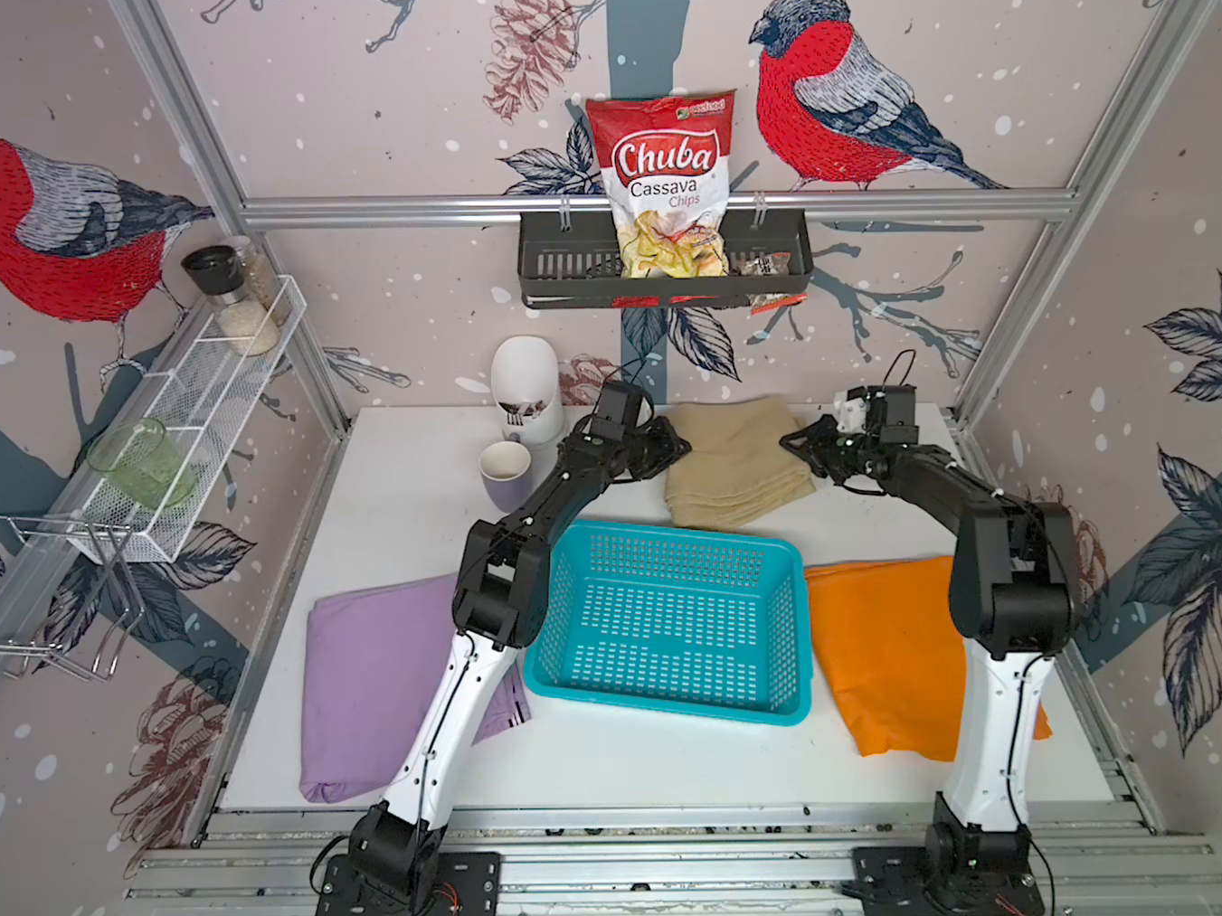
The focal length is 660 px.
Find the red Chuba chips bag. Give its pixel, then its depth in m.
(664, 159), 0.813 m
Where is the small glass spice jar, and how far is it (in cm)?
(262, 280), 87.0 cm
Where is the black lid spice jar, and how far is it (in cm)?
(219, 271), 79.8 cm
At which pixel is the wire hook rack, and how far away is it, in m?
(64, 591), 0.687 m
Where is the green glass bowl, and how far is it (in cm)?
(142, 458), 68.4 cm
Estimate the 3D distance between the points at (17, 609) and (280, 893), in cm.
43.1
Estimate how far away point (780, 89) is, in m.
0.864
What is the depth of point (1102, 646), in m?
0.942
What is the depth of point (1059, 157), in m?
0.920
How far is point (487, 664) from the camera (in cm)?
70.6
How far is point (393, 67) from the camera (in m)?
0.835
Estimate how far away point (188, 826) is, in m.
0.846
